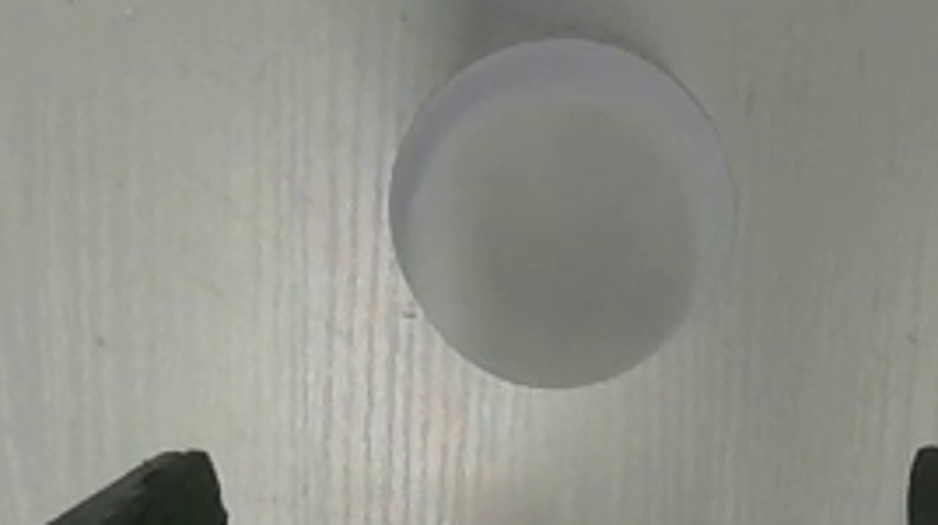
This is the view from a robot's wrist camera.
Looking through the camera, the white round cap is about 17.3 cm away.
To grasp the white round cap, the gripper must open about 4.6 cm.
